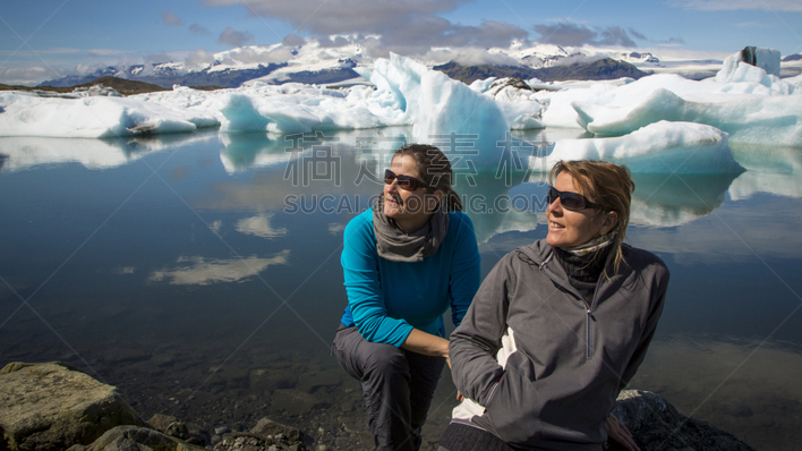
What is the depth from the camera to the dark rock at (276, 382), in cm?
233.8
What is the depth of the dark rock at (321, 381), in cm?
233.8
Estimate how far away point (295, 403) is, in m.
2.189
